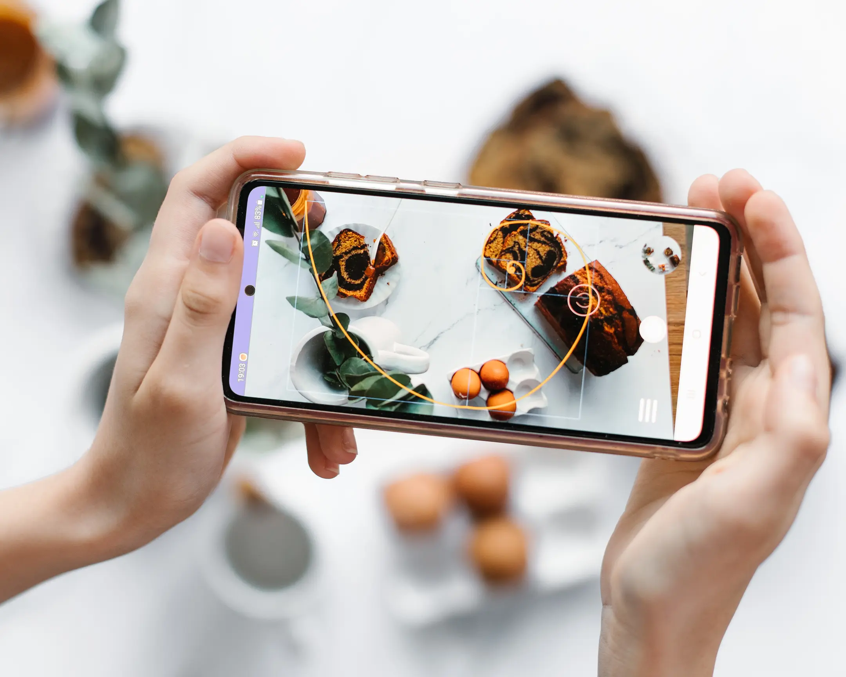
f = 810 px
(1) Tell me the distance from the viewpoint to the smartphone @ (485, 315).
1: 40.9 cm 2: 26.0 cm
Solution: 2: 26.0 cm
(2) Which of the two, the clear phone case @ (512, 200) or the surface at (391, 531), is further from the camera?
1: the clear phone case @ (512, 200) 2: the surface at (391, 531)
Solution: 2: the surface at (391, 531)
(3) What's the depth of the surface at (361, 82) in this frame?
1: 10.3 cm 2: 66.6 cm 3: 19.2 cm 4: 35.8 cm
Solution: 4: 35.8 cm
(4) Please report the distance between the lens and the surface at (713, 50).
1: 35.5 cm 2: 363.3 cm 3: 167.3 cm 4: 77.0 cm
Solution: 1: 35.5 cm
